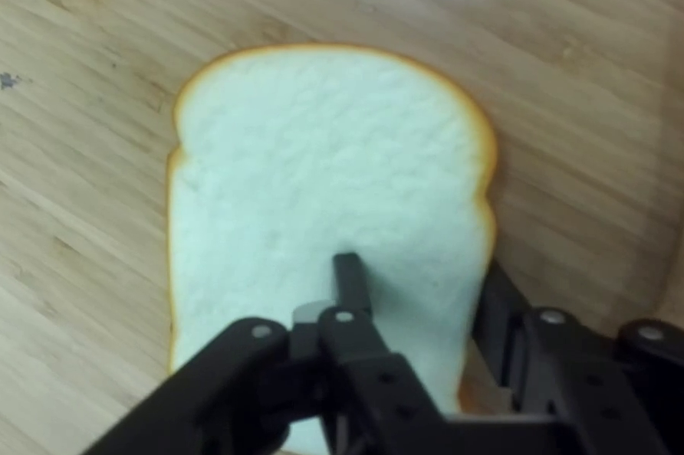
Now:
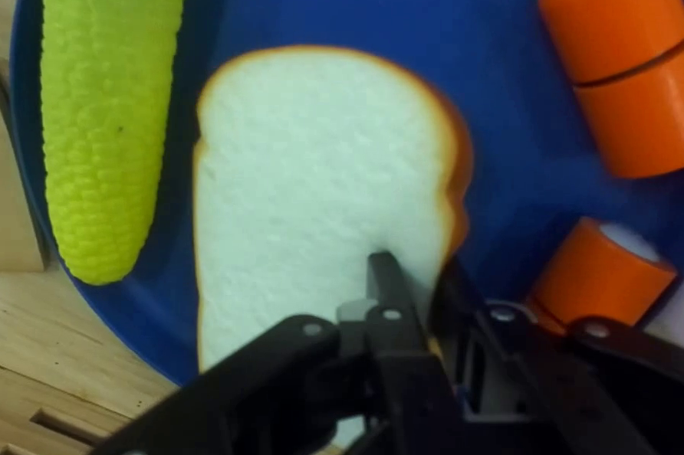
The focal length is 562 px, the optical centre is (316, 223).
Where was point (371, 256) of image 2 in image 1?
moved
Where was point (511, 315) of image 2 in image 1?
on the gripper
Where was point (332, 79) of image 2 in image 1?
moved
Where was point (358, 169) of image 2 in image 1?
moved
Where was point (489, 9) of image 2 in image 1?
out of view
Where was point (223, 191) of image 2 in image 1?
moved
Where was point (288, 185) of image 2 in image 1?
moved
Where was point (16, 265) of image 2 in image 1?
out of view
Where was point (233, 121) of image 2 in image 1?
moved
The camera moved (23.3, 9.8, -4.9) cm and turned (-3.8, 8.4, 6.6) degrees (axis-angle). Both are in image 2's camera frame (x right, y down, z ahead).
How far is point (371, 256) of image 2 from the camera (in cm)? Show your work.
Same point in image 1: it moved, so can't triangulate
Depth by eye: about 16.5 cm
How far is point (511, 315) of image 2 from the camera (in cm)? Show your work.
Same point in image 1: it moves with the camera, so can't triangulate
Depth by eye: about 12.8 cm
